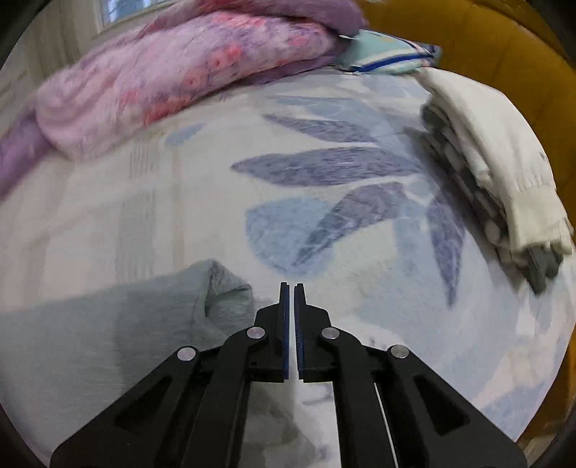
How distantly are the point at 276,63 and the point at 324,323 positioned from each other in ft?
1.395

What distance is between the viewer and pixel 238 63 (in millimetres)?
275

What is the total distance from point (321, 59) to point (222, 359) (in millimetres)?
559

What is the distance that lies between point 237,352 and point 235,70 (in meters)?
0.387

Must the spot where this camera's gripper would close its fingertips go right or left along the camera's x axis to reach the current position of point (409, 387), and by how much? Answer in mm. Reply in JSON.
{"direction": "right", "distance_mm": 37}

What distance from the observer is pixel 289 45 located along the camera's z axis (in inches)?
11.47

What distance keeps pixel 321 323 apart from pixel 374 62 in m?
0.589

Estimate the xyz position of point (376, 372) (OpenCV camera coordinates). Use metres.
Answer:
(0.032, 0.048, 0.063)

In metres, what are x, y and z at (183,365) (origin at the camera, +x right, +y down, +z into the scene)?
(-0.035, 0.044, 0.060)

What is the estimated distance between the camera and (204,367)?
0.065m

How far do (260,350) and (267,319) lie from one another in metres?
0.019

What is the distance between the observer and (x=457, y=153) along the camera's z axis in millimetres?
210

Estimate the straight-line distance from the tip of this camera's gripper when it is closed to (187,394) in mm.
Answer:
85

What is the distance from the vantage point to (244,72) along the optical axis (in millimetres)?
300

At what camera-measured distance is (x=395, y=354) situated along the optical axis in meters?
0.064

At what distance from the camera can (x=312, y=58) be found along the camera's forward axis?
0.371 metres

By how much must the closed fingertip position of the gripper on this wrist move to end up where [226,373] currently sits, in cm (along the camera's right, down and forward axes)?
(-2.0, 0.6, -7.1)

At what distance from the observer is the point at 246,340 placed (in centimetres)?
7.4

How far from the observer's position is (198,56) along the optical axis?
0.745 ft

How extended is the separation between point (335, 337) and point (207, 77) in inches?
14.63

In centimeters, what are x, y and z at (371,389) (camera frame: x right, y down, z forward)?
(2.5, 4.4, 5.0)
